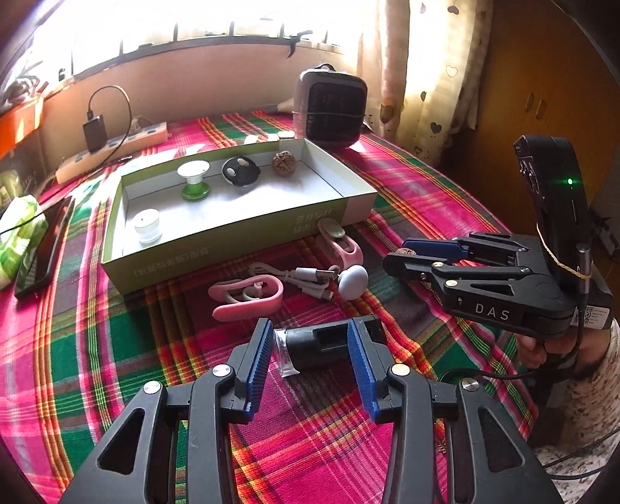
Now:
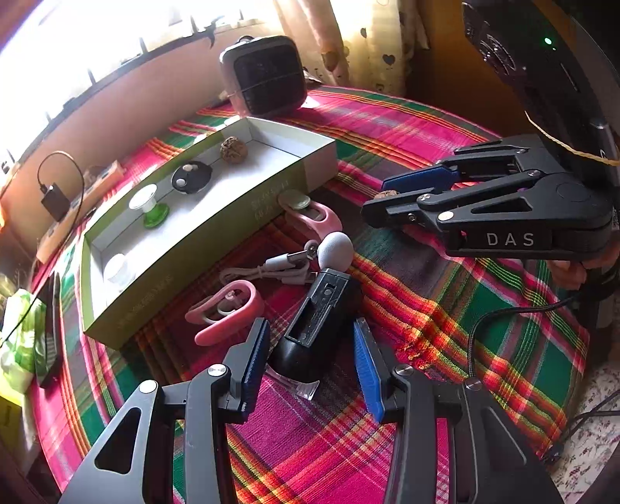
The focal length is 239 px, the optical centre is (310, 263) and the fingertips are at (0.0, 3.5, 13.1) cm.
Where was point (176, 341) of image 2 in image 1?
[188, 308]
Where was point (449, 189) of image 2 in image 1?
[457, 263]
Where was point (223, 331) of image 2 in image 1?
[243, 313]
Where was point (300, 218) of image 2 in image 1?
[333, 244]
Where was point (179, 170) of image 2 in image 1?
[232, 160]
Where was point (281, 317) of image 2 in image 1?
[293, 318]
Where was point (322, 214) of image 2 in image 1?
[350, 247]
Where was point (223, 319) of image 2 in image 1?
[246, 302]
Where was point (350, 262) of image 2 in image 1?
[361, 293]
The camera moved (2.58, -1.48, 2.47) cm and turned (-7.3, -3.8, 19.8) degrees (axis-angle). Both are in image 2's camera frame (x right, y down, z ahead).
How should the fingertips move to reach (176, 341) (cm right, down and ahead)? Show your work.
Same point in image 1: (188, 308)
Lens distortion: too large to triangulate
Depth by eye: about 13.4 cm
Right of the camera: about -8.8 cm
Down from the camera: about 5.2 cm
Offset = (right, down, depth) - fingertips = (-8.8, 5.2, 13.4) - (0.0, 3.5, 13.1) = (-8.8, 1.7, 0.3) cm
Is that point where the fingertips would close? no
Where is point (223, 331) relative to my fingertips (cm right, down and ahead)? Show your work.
Same point in image 1: (243, 313)
Lens distortion: too large to triangulate
Depth by eye: about 12.2 cm
Right of the camera: about -4.8 cm
Down from the camera: about 3.7 cm
Offset = (right, down, depth) - fingertips = (-4.8, 3.7, 12.2) - (0.0, 3.5, 13.1) = (-4.8, 0.2, -0.9) cm
Is that point where the fingertips would close? maybe
